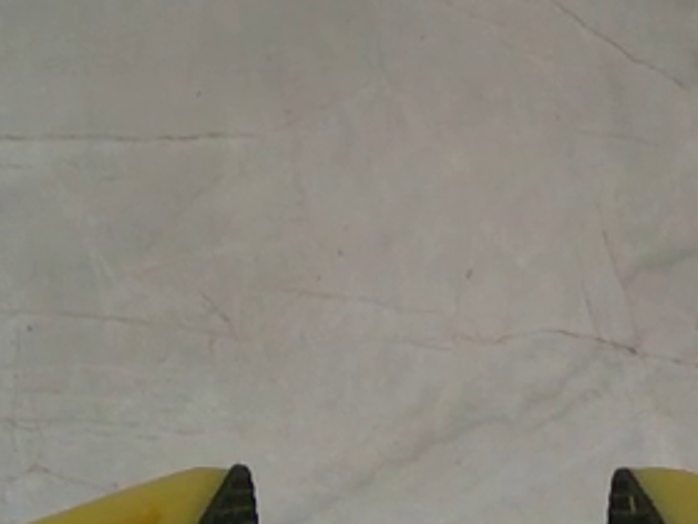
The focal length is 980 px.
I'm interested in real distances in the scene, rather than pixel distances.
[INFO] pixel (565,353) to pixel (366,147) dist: 7.0cm
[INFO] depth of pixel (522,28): 22.7cm
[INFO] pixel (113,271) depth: 21.5cm
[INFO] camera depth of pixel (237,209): 21.9cm
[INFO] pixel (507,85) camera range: 22.8cm
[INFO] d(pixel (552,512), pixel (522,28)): 11.7cm
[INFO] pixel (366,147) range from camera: 22.3cm
